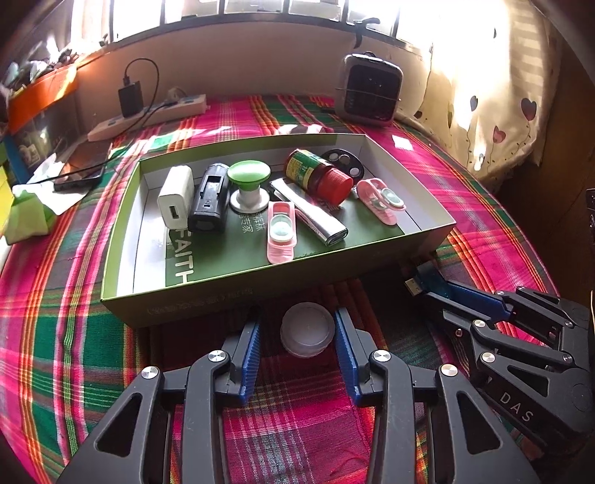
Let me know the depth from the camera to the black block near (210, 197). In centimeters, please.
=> 15.6cm from the camera.
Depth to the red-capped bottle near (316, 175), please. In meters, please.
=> Roughly 0.178m.
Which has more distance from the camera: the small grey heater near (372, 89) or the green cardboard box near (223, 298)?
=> The more distant is the small grey heater.
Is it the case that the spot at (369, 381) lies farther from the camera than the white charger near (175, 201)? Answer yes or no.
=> no
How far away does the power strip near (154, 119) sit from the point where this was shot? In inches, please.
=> Roughly 12.2in from the viewpoint.
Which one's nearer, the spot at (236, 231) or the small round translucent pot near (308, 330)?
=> The small round translucent pot near (308, 330) sits closer.
